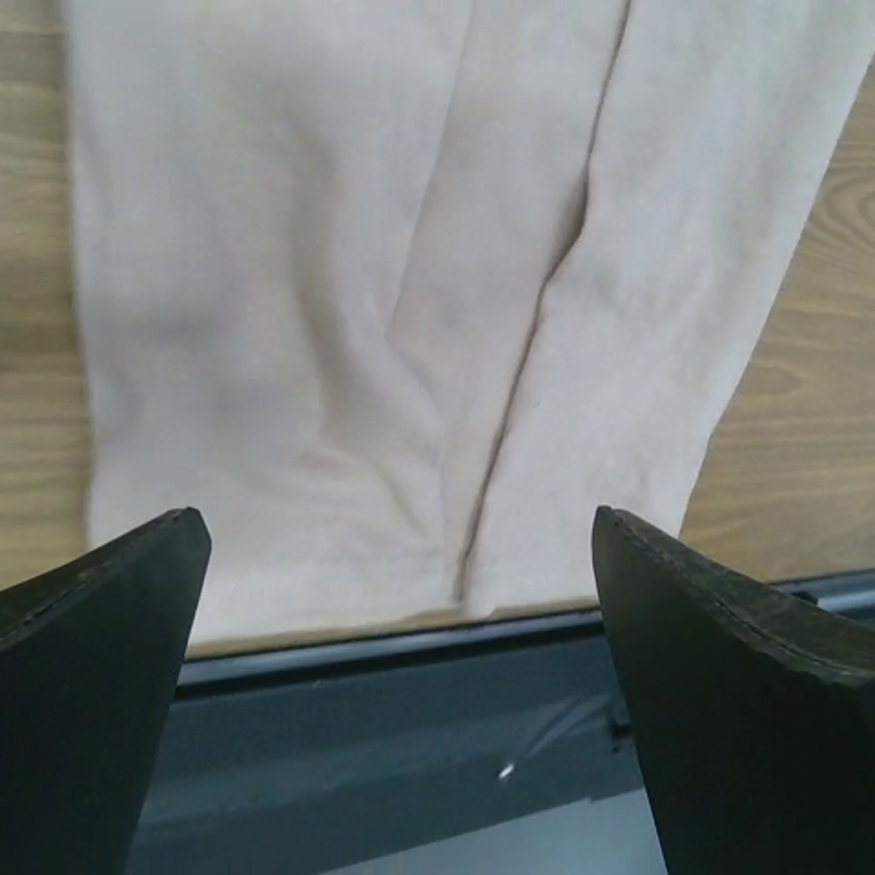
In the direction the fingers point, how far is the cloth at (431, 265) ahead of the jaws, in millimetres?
100 millimetres
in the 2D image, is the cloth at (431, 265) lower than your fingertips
no
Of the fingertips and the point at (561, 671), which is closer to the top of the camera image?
the fingertips
